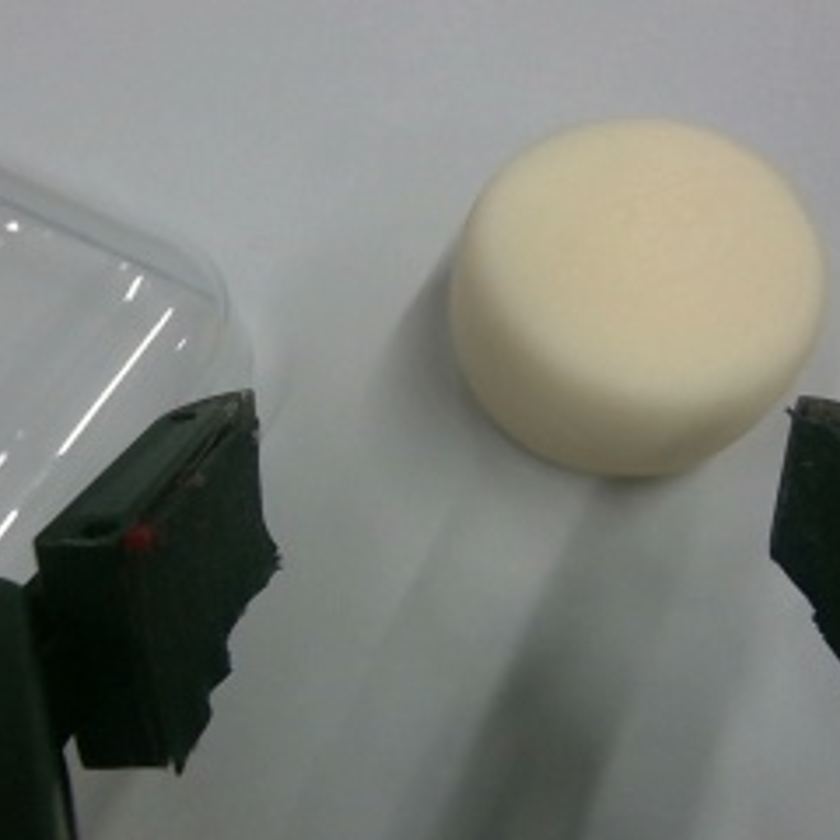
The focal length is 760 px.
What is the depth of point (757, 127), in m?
0.191
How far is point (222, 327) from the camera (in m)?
0.164
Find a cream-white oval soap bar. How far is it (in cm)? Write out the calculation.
Pixel: (638, 267)
Opposite edges: (453, 297), (824, 297)
Apparent span = 824 - 453 = 371 px
Physical span ≈ 6.3 cm
Depth = focal length · physical span / apparent span = 760 · 6.3 / 371 = 12.9 cm
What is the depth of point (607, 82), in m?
0.197
